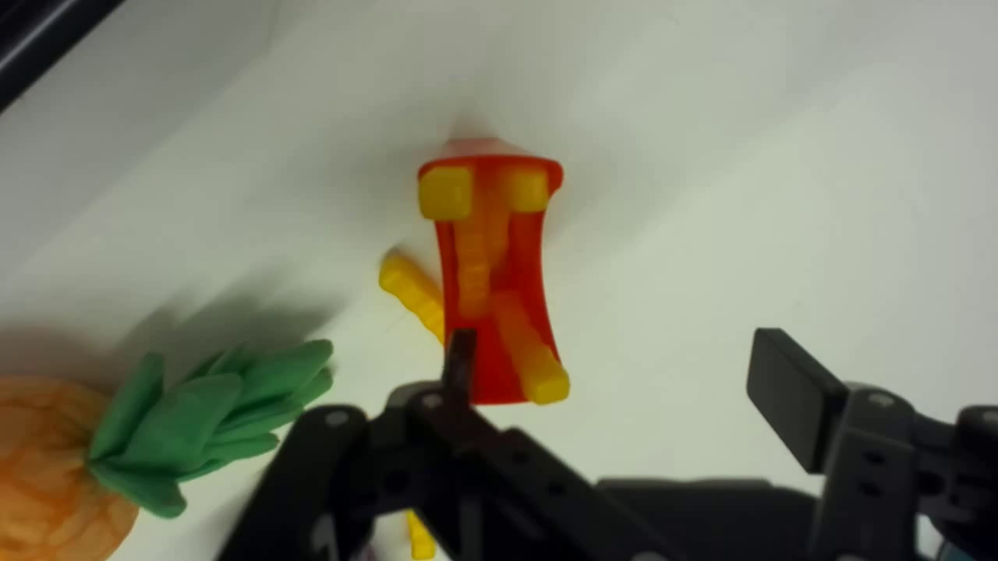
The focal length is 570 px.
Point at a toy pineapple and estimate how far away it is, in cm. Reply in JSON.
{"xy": [98, 456], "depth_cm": 18.8}
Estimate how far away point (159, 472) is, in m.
0.189
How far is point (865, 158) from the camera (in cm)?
22.8
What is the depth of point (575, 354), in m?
0.250
